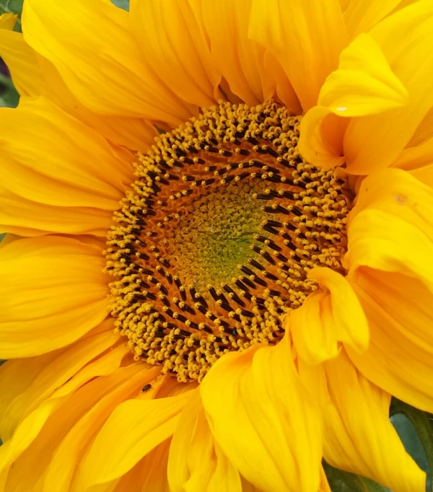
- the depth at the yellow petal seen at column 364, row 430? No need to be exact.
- 36 cm.
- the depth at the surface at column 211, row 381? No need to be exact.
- 39 cm.
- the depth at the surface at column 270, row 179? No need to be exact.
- 45 cm.
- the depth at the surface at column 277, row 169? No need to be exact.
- 45 cm.
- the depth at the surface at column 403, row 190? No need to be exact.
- 35 cm.
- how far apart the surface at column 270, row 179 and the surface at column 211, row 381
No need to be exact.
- 10 cm.
